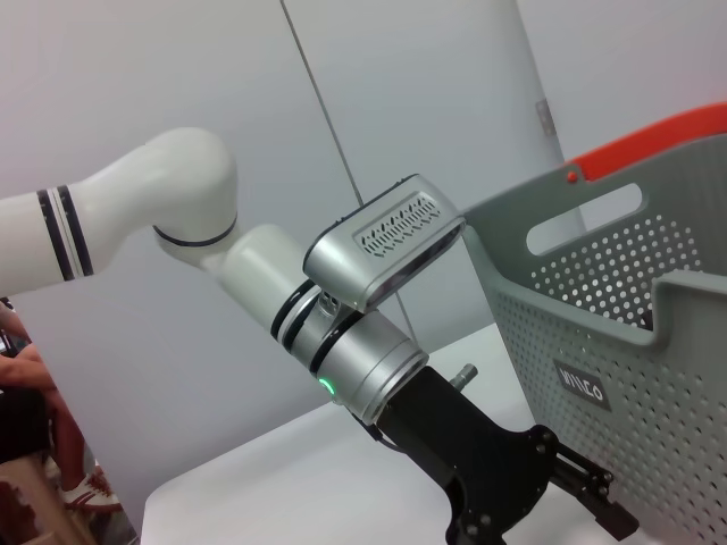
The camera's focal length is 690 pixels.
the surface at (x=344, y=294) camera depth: 0.39 meters
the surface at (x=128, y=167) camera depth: 0.46 meters
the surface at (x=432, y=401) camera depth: 0.41 meters
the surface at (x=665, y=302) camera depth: 0.28 meters
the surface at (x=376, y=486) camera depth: 0.59 meters
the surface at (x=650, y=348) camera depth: 0.31 meters
